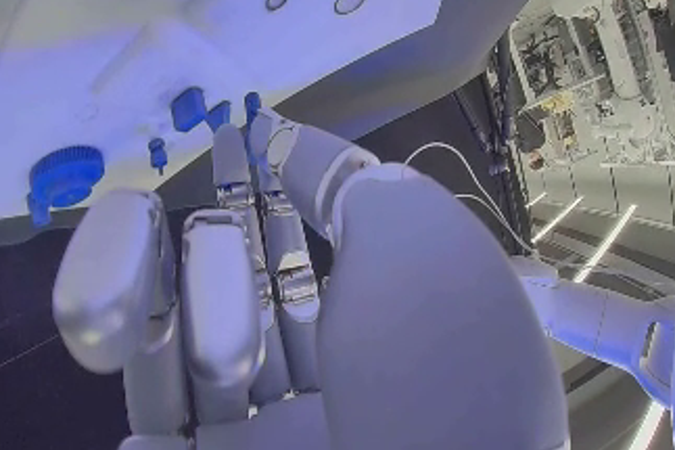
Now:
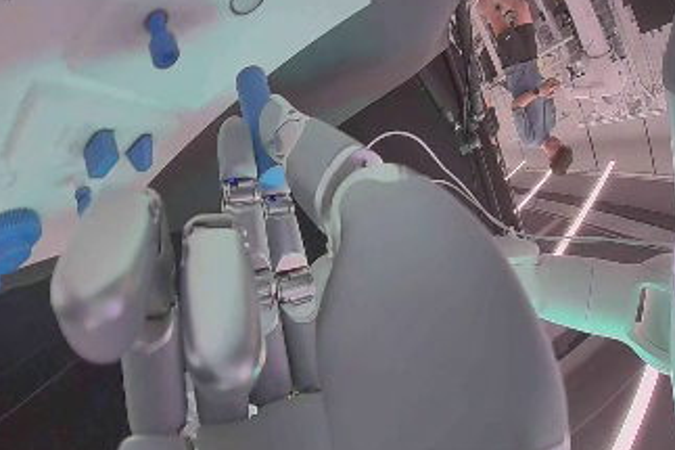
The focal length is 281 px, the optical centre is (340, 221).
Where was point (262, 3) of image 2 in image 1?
[358, 8]
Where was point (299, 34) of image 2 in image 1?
[374, 39]
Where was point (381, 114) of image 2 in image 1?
[414, 124]
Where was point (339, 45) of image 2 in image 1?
[400, 54]
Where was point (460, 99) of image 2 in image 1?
[493, 121]
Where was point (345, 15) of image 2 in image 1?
[413, 30]
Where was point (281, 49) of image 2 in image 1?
[356, 49]
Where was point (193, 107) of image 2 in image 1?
[272, 86]
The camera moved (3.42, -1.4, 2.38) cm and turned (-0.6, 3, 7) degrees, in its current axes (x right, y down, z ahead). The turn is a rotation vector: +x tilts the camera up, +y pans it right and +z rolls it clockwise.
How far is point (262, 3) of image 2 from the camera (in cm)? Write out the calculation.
In image 1: (358, 8)
Lens distortion: too large to triangulate
Depth by eye ~ 14.3 cm
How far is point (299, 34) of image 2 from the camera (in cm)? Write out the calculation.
In image 1: (374, 39)
Lens distortion: too large to triangulate
Depth by eye ~ 20.3 cm
